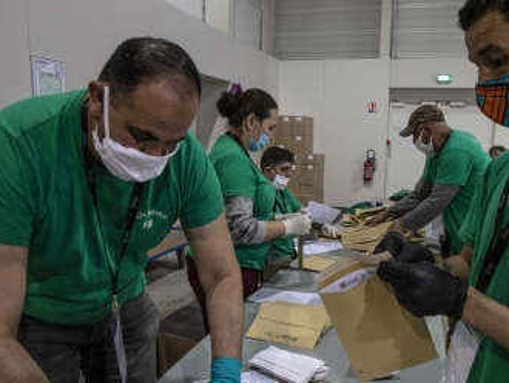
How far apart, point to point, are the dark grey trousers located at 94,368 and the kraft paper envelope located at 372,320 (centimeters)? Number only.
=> 76
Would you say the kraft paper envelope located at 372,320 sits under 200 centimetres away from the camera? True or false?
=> true
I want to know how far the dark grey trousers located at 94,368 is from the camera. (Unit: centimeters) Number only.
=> 131
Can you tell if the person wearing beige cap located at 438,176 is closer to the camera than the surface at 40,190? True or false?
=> false
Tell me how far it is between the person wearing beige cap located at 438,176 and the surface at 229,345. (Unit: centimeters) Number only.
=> 147
